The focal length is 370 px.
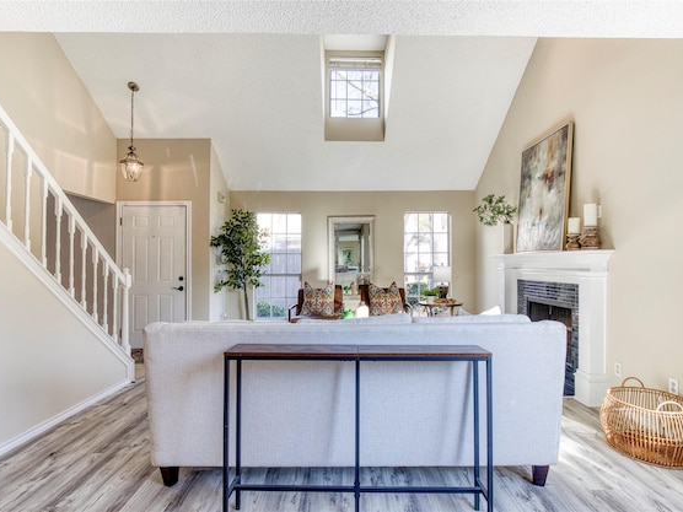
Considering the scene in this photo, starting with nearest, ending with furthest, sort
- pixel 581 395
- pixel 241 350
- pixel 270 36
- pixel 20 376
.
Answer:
pixel 241 350, pixel 20 376, pixel 581 395, pixel 270 36

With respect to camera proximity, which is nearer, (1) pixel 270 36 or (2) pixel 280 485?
(2) pixel 280 485

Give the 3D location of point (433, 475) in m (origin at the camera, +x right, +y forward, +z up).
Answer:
(0.52, 2.10, -1.26)

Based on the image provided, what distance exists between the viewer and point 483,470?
2.12 metres

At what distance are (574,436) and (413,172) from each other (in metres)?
4.30

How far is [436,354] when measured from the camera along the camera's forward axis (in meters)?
1.69

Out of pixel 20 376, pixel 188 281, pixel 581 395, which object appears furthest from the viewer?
pixel 188 281

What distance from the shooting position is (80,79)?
4484 millimetres

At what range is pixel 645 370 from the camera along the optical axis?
9.01 feet

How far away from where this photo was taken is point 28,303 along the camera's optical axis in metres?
2.54

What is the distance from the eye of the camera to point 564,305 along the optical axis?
3665 mm

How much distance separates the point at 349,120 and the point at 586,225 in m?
3.55

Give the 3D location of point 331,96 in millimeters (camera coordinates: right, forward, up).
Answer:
(-164, 5629, 2451)

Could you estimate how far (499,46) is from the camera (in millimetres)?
4391

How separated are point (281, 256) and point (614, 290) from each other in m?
4.70

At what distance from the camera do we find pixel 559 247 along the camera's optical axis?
3.66 metres

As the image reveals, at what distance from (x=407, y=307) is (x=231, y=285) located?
8.75 feet

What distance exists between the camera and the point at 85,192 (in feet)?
15.1

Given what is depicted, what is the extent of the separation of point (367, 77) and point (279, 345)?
4994 millimetres

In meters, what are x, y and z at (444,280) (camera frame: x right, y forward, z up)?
(1.54, 5.54, -0.37)

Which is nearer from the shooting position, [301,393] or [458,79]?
[301,393]

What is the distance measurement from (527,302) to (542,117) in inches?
85.1
